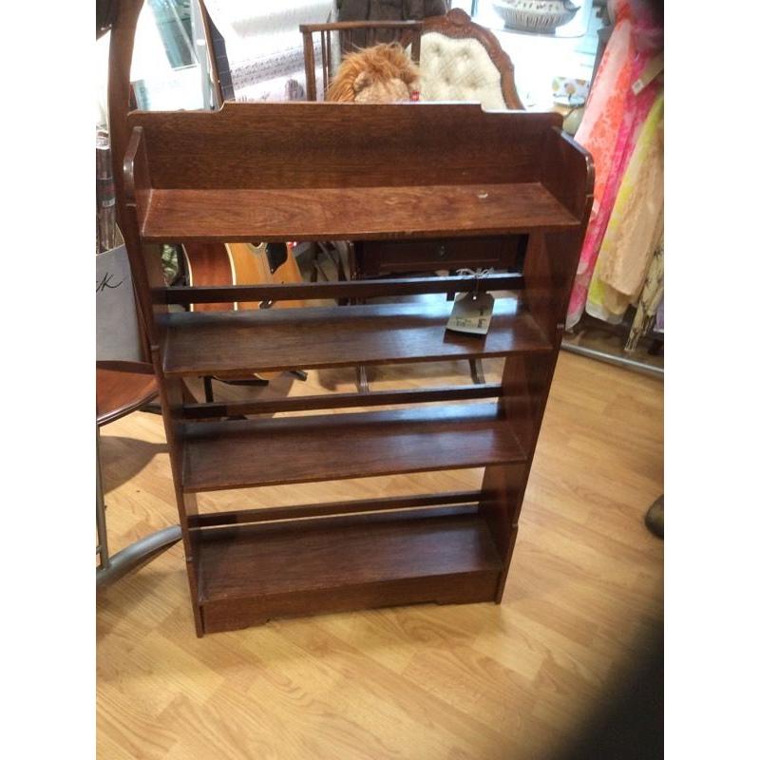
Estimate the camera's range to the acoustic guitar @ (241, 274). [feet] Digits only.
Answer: 8.1
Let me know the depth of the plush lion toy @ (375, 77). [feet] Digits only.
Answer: 8.2
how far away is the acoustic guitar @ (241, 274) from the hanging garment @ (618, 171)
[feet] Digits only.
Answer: 3.6
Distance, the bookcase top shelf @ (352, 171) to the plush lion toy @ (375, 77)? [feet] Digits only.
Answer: 3.1
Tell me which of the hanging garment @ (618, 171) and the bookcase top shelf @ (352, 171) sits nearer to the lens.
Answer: bookcase top shelf
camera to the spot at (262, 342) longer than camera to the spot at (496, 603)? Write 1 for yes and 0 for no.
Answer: 0
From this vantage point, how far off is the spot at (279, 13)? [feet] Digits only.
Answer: 9.0
